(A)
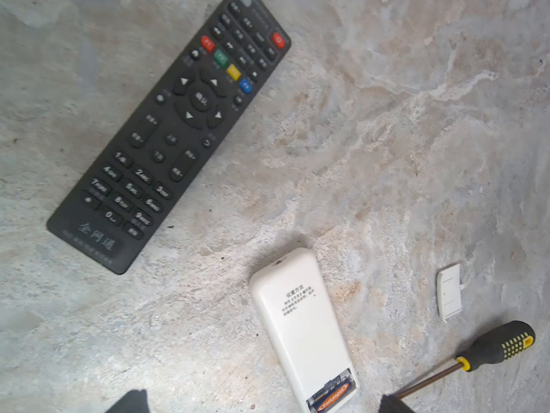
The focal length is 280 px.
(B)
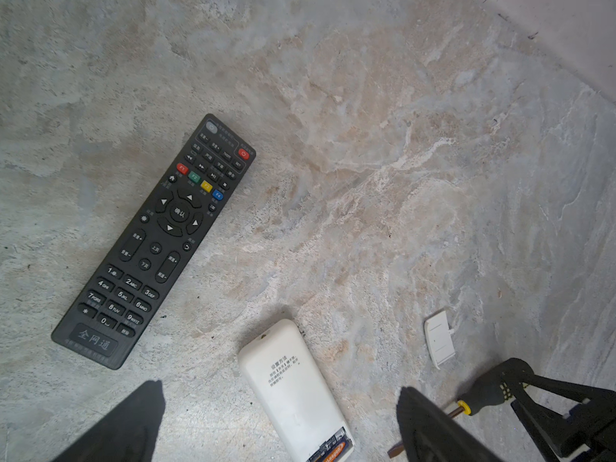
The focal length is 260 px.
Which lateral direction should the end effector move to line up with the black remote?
left
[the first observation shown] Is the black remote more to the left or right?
left
